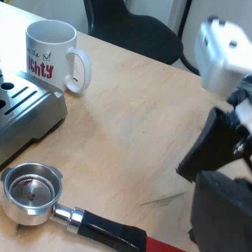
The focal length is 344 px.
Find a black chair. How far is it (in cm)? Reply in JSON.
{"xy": [132, 19], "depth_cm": 123.8}
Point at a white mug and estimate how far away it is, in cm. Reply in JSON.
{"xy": [51, 56], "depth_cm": 52.6}
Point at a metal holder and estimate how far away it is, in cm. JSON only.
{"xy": [32, 192], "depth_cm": 36.7}
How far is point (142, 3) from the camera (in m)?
1.368
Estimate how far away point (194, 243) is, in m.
0.389
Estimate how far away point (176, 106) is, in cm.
58.0
